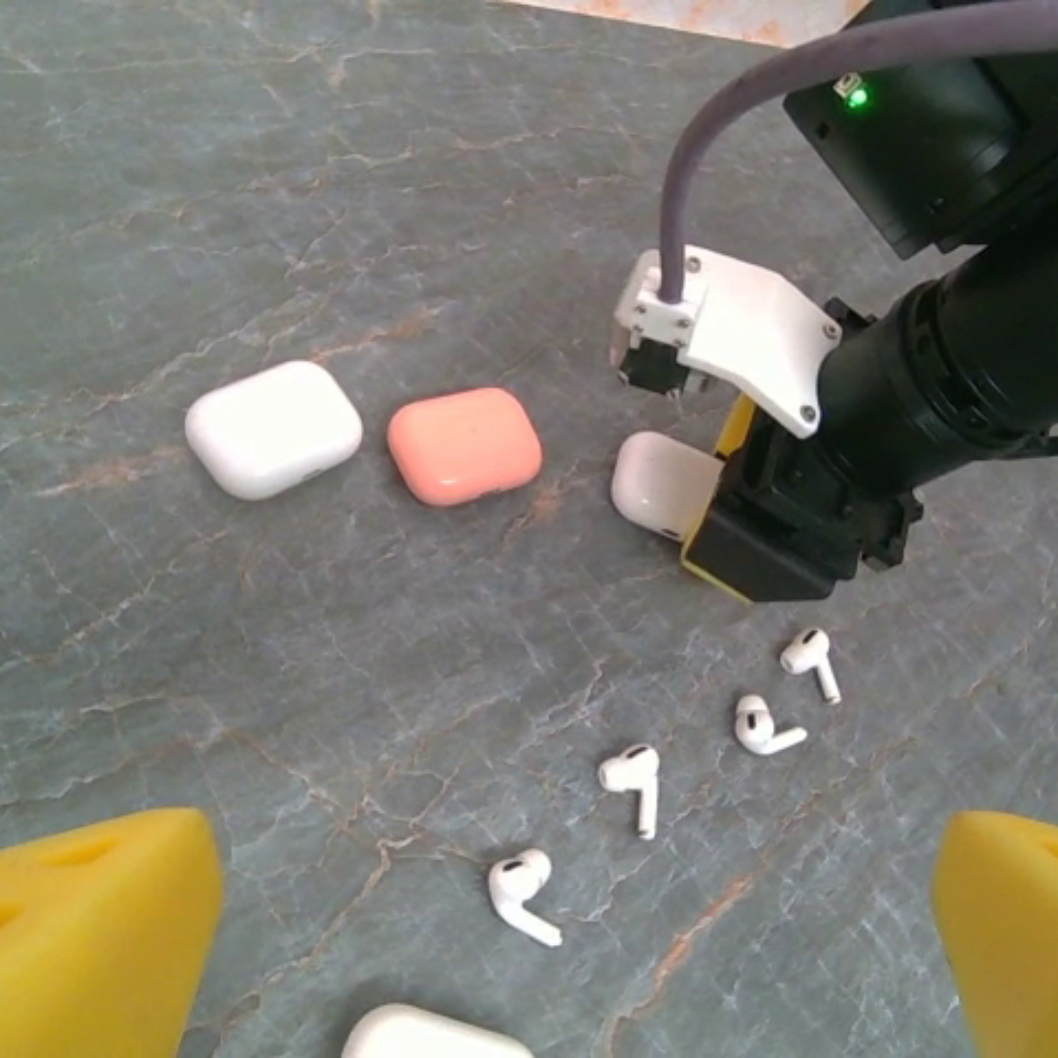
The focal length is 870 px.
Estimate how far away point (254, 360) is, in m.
0.348
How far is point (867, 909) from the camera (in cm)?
33.5
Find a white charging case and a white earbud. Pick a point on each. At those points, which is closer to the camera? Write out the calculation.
White charging case: at (283, 424), depth ~ 31.5 cm
White earbud: at (514, 880), depth ~ 27.9 cm
Comparison: 27.9 < 31.5
Closer: white earbud
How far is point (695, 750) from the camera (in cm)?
33.9
